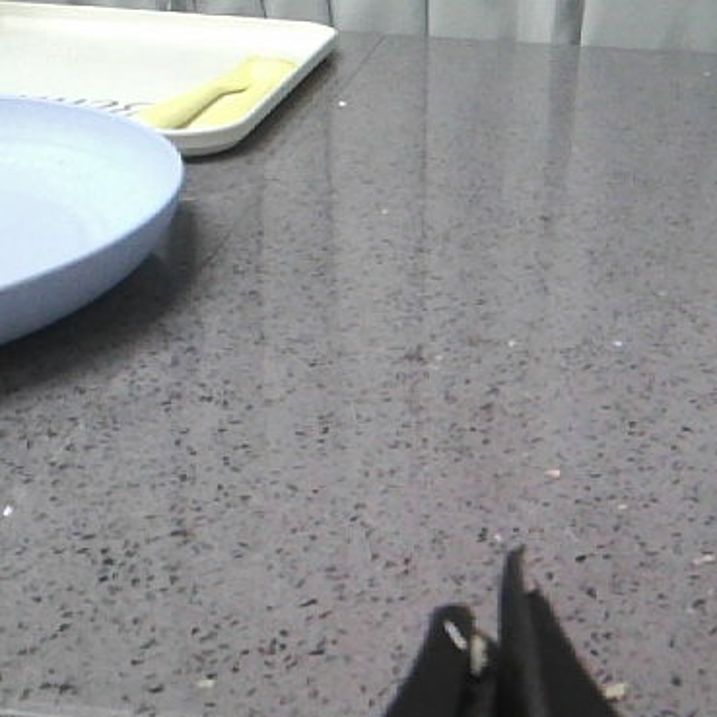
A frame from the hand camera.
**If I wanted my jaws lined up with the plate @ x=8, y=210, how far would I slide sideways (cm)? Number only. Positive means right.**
-18.6

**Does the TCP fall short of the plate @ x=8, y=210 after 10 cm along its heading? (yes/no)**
yes

